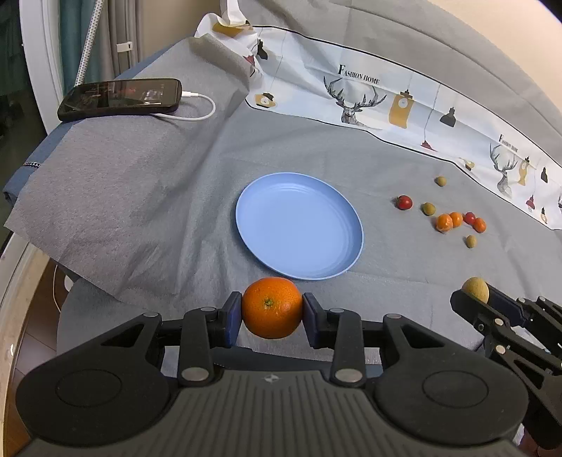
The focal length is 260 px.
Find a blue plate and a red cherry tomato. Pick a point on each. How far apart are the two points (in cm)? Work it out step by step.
Blue plate: at (295, 223), depth ≈ 40.1 cm
Red cherry tomato: at (404, 202), depth ≈ 47.0 cm
Gap across the image ≈ 23.0 cm
Depth gap = 47.0 − 40.1 = 6.9 cm
Distance = √(gap across the image² + depth gap²) = √(23.0² + 6.9²) = 24.0 cm
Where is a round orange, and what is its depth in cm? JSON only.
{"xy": [272, 302], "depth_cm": 12.9}
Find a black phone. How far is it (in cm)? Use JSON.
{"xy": [122, 96], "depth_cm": 24.8}
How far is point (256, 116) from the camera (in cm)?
55.4
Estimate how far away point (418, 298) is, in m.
0.370
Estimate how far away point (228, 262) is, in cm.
34.0
